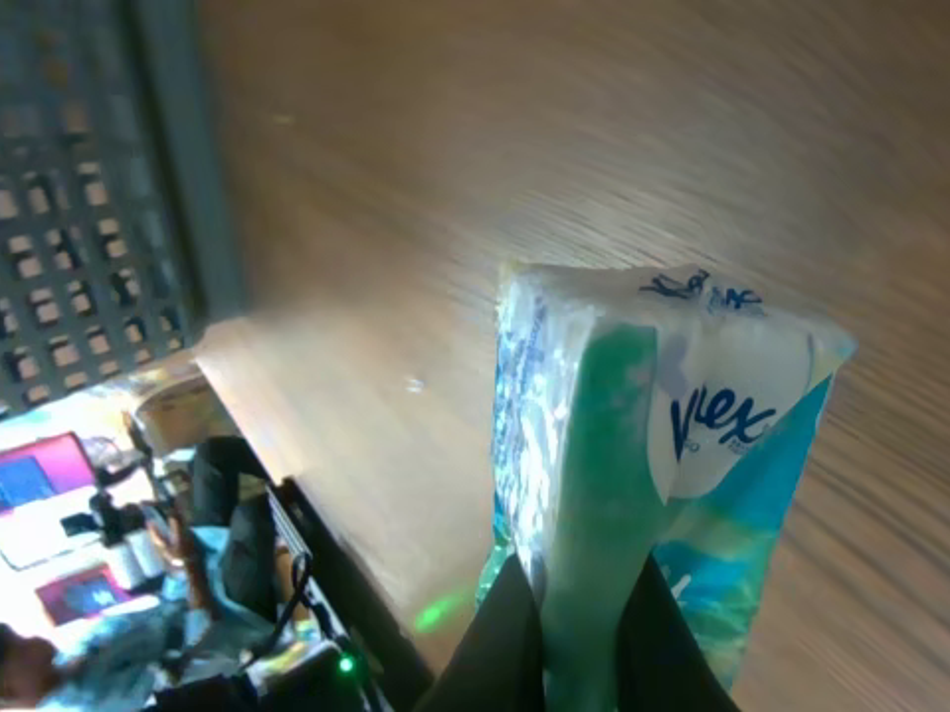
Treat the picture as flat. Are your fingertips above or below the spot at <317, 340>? Below
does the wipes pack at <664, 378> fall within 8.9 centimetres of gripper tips Yes
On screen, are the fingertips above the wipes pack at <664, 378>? No
